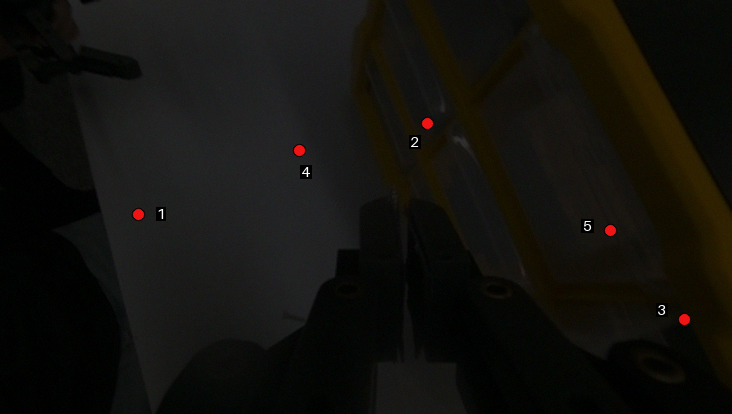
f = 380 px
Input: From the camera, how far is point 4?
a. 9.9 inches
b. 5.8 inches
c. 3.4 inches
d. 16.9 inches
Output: d.
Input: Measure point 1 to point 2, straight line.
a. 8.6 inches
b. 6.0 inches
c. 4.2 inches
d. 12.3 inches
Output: d.
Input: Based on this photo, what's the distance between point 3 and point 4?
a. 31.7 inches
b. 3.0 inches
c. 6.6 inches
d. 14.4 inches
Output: d.
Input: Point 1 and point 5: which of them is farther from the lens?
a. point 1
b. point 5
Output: a.
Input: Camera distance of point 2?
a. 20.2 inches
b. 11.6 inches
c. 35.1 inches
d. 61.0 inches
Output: b.
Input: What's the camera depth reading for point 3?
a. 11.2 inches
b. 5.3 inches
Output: b.
